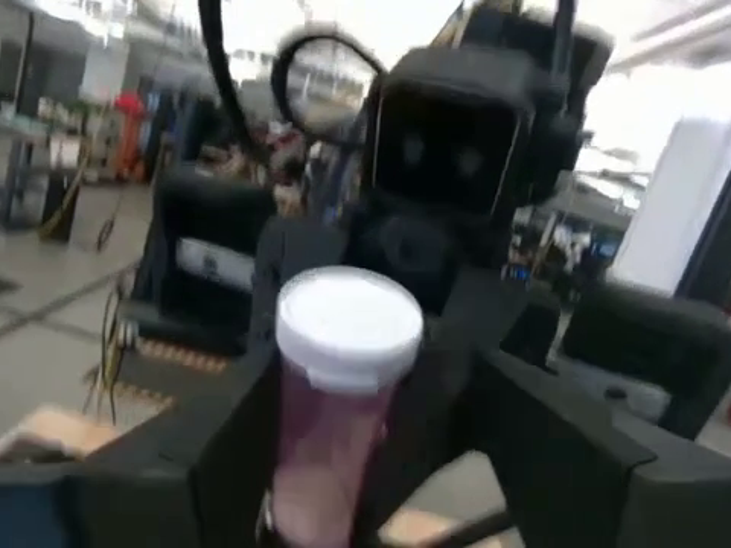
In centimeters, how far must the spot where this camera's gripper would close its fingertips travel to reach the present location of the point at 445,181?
7.7

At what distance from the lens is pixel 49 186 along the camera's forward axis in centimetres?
392.7

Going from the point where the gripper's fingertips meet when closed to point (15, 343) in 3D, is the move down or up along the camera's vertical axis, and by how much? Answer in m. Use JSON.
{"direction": "down", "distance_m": 0.331}

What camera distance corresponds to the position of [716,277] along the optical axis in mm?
555

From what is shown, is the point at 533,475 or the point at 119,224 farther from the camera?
the point at 119,224

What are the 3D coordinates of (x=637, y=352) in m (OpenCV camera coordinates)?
(0.080, 0.023, 0.150)

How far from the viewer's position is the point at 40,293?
2.968 m

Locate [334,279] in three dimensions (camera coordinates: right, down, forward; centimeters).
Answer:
(-0.6, 0.1, 9.9)

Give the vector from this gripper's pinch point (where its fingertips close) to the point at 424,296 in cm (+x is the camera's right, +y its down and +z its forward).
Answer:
(1.6, -1.3, 5.5)

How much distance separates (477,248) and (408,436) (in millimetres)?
78

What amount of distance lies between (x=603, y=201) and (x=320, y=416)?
491.0 centimetres

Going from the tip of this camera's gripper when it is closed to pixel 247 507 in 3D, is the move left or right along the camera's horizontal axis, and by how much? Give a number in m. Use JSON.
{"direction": "left", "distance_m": 0.022}

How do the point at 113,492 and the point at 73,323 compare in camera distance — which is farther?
the point at 73,323

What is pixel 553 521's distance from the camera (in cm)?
7.5

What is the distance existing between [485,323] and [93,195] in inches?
219.40

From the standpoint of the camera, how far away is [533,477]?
80 mm

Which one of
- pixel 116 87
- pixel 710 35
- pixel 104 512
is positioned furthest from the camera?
pixel 116 87

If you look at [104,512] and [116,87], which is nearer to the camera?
[104,512]

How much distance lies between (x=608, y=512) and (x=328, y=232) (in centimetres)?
11.2

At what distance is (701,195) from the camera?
367.3 cm

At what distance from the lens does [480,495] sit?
2367 mm

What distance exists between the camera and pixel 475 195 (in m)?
0.163

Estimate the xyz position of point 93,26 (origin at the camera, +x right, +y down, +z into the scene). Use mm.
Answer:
(-2360, -2152, 4116)

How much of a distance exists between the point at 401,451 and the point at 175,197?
0.122 metres

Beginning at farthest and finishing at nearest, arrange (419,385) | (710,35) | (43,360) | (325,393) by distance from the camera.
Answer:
(710,35)
(43,360)
(419,385)
(325,393)

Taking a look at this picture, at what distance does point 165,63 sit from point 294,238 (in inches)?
198.24

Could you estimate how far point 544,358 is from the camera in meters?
0.149
